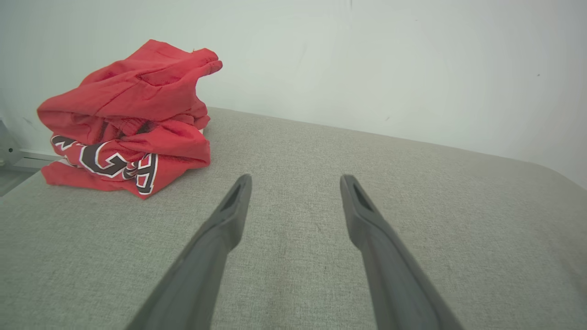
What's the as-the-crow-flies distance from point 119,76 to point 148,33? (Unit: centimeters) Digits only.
38.7
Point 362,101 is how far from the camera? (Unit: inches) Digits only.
23.0
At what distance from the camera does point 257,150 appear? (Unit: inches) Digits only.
13.1
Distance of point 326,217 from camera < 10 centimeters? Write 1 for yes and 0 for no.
0
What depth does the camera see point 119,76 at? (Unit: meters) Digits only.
0.204
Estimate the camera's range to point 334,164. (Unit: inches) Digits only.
12.9
